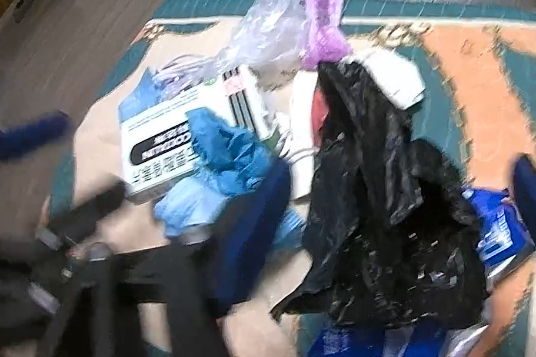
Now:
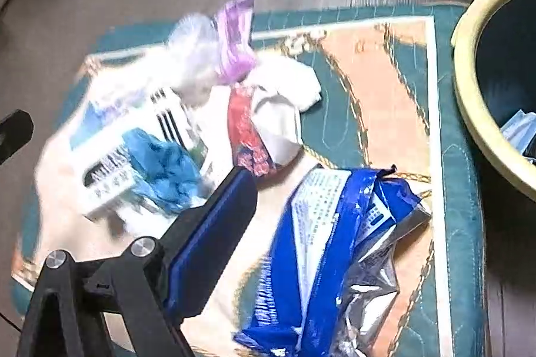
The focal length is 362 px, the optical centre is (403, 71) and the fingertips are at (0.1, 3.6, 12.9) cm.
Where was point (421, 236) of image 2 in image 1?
[522, 267]
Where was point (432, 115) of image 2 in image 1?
out of view
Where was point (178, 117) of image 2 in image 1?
[253, 101]
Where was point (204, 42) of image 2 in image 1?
[289, 19]
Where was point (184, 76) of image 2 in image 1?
[263, 55]
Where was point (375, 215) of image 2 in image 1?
[491, 244]
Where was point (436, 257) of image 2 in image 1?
[534, 291]
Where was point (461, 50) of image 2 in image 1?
out of view
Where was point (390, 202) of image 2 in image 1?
[511, 231]
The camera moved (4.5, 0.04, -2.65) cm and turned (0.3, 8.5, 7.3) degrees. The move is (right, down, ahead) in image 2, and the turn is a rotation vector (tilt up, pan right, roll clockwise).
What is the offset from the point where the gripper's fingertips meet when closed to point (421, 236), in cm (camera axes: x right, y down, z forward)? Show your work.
Match in image 1: (522, 267)
Lens distortion: too large to triangulate
Depth by eye ≈ 22.0 cm
Right of the camera ≈ 1.2 cm
Down from the camera ≈ 10.9 cm
Offset = (right, down, depth) - fingertips = (1.2, 10.9, 22.0) - (0.1, 3.6, 12.9) = (1.1, 7.3, 9.1) cm
Is that point where the fingertips would close? no
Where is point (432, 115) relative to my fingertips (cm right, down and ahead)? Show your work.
Match in image 1: out of view, so can't triangulate
Depth by eye ≈ 27.6 cm
Right of the camera = (x - centre x) · depth / focal length = (432 - 403) · 27.6 / 362 = 2.2 cm
Down from the camera = (y - centre y) · depth / focal length = (115 - 71) · 27.6 / 362 = 3.4 cm
Offset = (right, down, depth) - fingertips = (2.2, 3.4, 27.6) - (0.1, 3.6, 12.9) = (2.1, -0.2, 14.7) cm
Is that point where the fingertips would close? no
